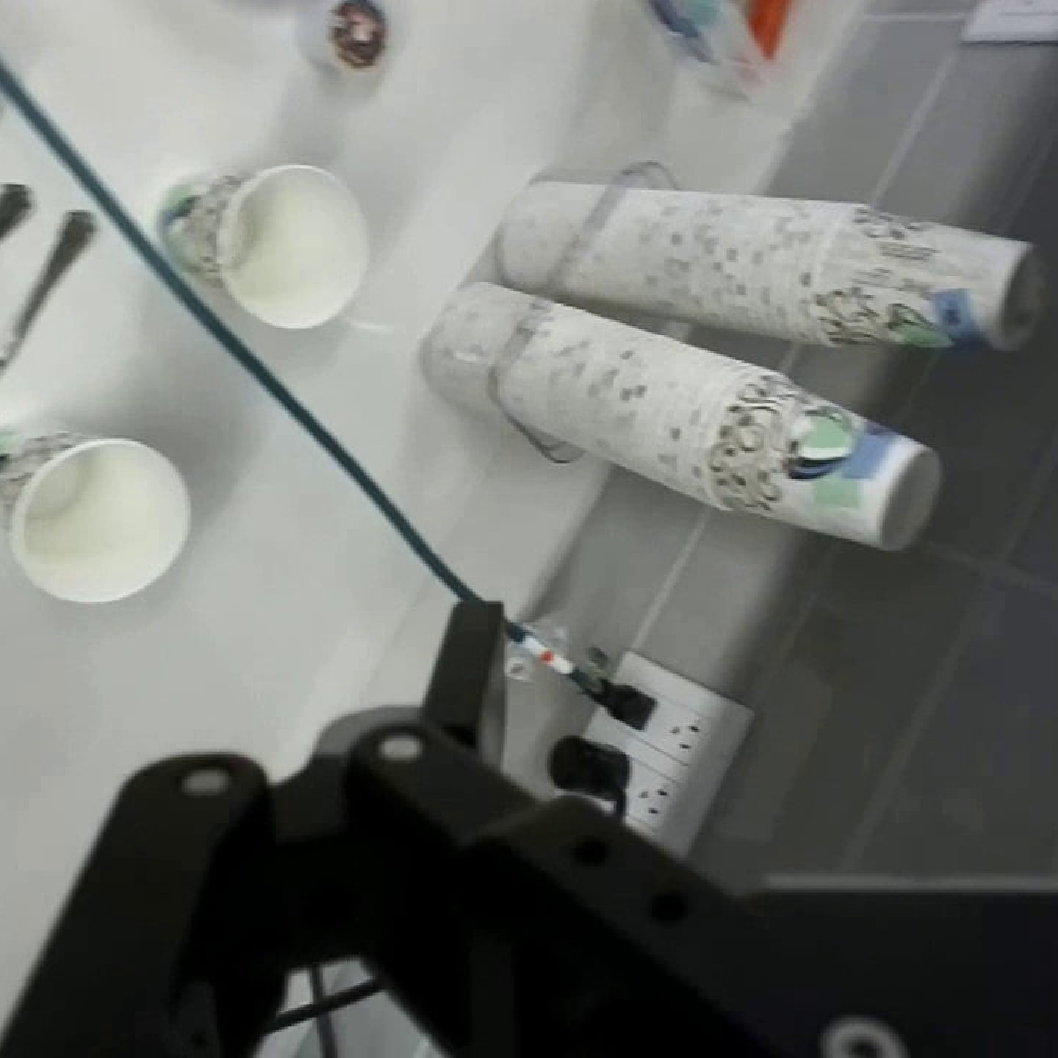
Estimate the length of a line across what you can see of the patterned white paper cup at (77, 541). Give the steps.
Real span ≈ 8.5 cm
Opposite edges: (69, 599), (93, 436)
Span in the image = √((93 − 69)² + (599 − 436)²) = 165 px
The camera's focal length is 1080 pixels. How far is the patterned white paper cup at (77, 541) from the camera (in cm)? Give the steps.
Depth = focal length × real span ÷ span in the image = 1080 × 8.5 ÷ 165 = 55.6 cm
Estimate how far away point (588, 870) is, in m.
0.089
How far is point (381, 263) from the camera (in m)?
0.762
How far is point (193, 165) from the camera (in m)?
0.645
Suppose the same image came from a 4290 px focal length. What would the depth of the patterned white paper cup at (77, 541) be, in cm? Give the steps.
Depth = focal length × real span ÷ span in the image = 4290 × 8.5 ÷ 165 = 221.0 cm
